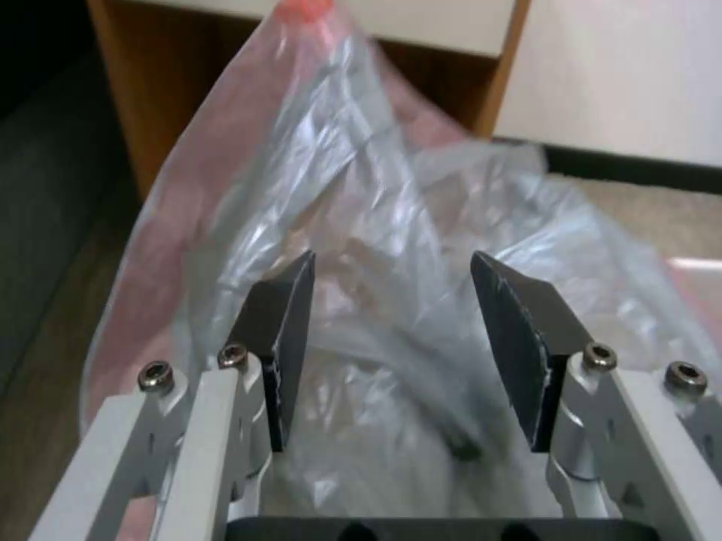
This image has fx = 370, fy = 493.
Operator: The spot at pixel column 679, row 107 further away than the spot at pixel column 155, row 48? Reply YES or NO.
Robot: YES
Operator: Tell me if the spot at pixel column 19, row 88 is beyond 21 centimetres from the camera. Reply YES or NO.
Robot: YES
Operator: So how far away from us is the spot at pixel column 47, row 240 in this picture?
Robot: 44.5 centimetres
Operator: Estimate the camera's range to the spot at pixel column 684, row 118.
Robot: 70.9 centimetres
Operator: What depth would a depth sensor at the camera report for the spot at pixel column 49, row 162?
Robot: 44.3 centimetres
Operator: From the camera, how far is the spot at pixel column 642, row 68?
Robot: 66.2 centimetres
Operator: Measure the straight-line distance from the spot at pixel column 642, row 68 to the spot at pixel column 684, row 118.
Robot: 13.8 centimetres
